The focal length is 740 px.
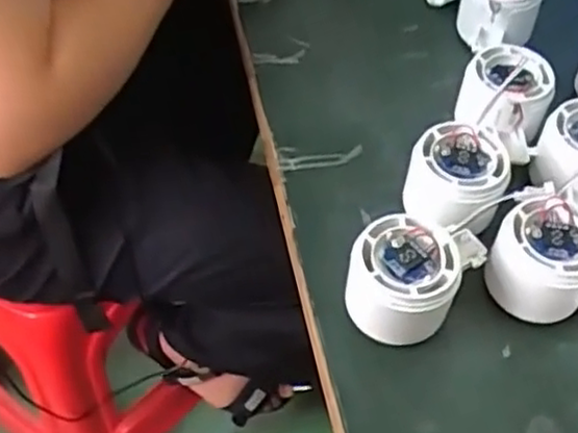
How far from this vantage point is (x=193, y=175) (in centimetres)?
71.7

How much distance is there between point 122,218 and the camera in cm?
67.4

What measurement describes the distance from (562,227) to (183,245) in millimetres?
381

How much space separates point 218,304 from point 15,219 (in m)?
0.207

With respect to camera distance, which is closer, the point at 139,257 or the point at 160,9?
the point at 160,9

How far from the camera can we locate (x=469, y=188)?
1.403 ft

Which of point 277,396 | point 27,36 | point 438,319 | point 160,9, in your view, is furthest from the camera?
point 277,396

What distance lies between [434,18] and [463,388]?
34.4 centimetres

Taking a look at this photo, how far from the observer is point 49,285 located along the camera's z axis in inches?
26.97

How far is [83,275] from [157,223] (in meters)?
0.081

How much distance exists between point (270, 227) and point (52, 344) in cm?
31.7

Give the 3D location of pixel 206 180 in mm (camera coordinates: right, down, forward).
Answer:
(-79, -35, 716)

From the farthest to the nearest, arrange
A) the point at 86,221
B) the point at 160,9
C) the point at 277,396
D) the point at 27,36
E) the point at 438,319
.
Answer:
the point at 277,396 > the point at 86,221 > the point at 160,9 > the point at 27,36 > the point at 438,319

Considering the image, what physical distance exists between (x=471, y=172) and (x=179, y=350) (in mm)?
539

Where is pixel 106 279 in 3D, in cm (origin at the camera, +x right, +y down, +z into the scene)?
(-17.2, 6.0, 70.5)

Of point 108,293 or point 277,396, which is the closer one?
point 108,293

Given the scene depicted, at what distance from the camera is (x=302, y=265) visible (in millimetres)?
468

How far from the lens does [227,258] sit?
2.233 feet

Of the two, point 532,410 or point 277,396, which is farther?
point 277,396

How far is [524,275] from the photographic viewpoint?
39.2 cm

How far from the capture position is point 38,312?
0.781 metres

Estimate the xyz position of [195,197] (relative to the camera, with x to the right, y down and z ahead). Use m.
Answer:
(-0.090, -0.018, 0.712)

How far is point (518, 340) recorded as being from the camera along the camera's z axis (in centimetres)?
42.4
